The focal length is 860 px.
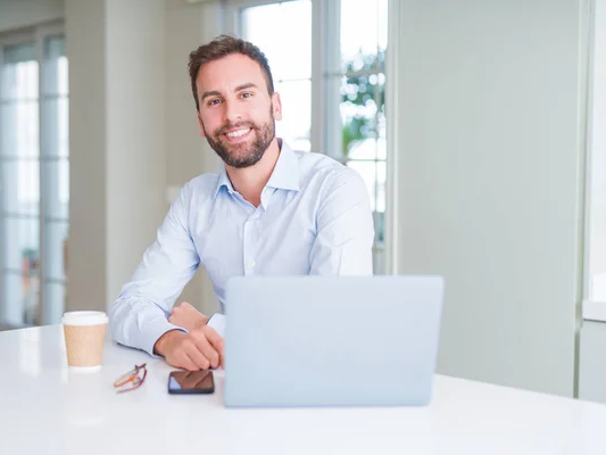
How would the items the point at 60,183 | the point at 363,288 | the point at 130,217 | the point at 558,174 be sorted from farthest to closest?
the point at 60,183 → the point at 130,217 → the point at 558,174 → the point at 363,288

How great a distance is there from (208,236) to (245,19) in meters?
2.51

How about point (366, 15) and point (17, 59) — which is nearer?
point (366, 15)

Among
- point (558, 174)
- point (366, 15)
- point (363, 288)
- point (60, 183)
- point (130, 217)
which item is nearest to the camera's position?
point (363, 288)

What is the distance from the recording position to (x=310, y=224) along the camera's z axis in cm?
218

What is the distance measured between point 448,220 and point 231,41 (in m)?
1.22

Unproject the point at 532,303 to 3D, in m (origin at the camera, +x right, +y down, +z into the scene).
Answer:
(0.76, 0.25, 2.85)

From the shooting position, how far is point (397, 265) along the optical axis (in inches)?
128

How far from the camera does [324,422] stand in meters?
1.31

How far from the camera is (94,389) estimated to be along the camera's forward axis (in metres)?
1.52

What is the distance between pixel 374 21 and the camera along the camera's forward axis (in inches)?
152

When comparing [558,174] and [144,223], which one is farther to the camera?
[144,223]

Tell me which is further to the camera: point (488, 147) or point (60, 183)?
point (60, 183)

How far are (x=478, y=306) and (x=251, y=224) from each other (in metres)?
1.11

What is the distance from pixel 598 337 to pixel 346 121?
173 centimetres

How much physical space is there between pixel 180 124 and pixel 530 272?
2510 mm

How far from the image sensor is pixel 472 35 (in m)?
3.01

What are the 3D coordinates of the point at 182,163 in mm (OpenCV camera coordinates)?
(-670, -357, 4778)

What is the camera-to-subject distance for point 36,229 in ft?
19.7

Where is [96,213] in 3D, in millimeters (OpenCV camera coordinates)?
(-1157, -79, 4804)

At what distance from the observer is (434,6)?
3124mm

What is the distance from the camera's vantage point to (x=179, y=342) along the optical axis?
175cm

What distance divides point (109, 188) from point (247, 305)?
11.6ft
